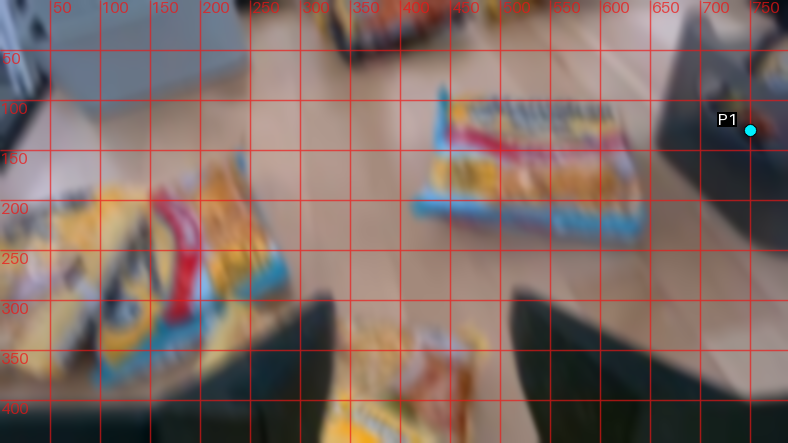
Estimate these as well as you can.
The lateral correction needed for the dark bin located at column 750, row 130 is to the right.
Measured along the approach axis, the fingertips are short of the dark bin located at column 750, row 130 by one hundred forty-five millimetres.
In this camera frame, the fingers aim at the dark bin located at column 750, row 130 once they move up.
